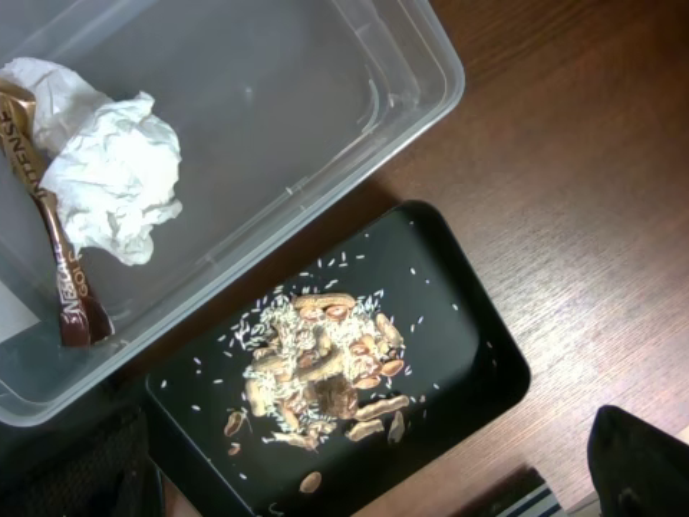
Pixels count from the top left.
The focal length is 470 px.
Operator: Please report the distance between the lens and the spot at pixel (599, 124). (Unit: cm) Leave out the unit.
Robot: 37.8
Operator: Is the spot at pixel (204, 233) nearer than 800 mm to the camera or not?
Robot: yes
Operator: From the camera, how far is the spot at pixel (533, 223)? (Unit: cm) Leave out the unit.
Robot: 38.5
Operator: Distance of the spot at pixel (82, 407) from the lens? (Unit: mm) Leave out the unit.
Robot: 365
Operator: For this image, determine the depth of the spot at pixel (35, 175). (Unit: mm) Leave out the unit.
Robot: 288
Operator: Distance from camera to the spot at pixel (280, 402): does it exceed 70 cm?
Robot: no
